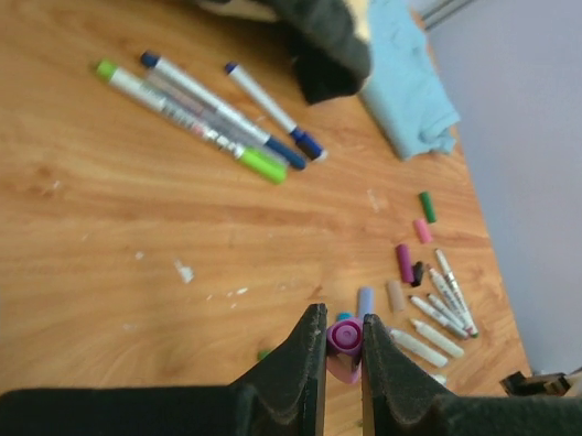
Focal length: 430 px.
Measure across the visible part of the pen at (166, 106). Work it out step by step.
Actual size ≈ 13.8 cm
Endpoints: (98, 65), (284, 177)
Size in pixels = √((284 - 98)² + (177 - 65)²) = 217 px
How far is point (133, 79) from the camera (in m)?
0.25
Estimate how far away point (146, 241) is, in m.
0.24
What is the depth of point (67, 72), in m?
0.23
